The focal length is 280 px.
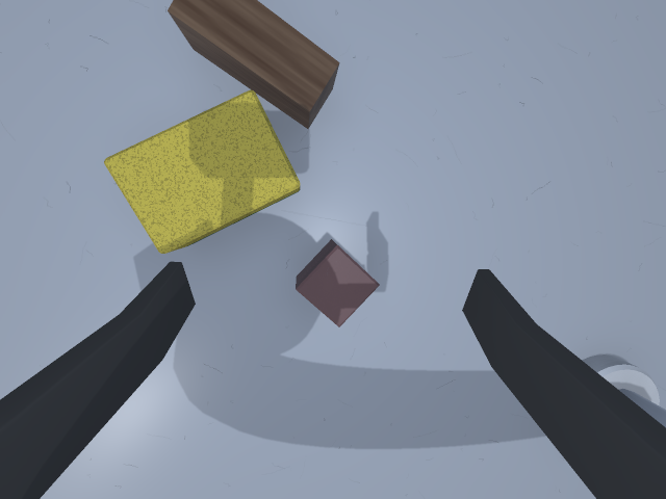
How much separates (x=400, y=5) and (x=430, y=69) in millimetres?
48

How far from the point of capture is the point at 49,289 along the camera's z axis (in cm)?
20.2

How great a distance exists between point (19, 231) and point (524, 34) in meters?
0.39

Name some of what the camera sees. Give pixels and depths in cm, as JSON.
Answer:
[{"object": "block", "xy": [259, 53], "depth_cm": 16.2}, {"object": "sponge", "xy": [204, 173], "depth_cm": 16.6}, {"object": "cube", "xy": [335, 283], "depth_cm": 18.4}]

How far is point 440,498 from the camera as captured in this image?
26.5 cm

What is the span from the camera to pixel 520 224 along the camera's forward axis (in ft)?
0.77

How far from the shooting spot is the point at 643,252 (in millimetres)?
253

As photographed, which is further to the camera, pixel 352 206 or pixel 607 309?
pixel 607 309

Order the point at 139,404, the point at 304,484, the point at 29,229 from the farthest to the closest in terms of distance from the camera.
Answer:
the point at 304,484, the point at 139,404, the point at 29,229

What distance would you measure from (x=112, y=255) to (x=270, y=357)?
137mm

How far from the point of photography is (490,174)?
0.744ft

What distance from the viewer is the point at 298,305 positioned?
22.4 centimetres

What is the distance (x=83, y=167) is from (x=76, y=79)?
56mm

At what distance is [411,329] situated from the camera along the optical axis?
23.8 cm

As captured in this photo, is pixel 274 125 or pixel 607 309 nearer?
pixel 274 125

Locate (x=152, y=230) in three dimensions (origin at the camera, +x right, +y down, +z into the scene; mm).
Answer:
(-107, -11, 167)

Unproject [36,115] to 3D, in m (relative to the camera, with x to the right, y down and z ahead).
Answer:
(-0.195, -0.088, 0.186)

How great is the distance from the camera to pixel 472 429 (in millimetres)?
258
